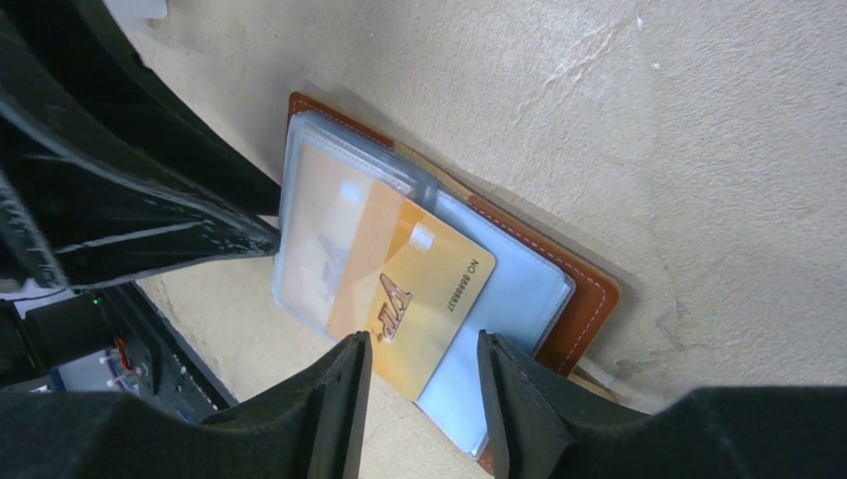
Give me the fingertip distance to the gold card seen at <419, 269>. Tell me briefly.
The gold card seen at <419, 269> sits 2.4cm from the gripper's fingertips.
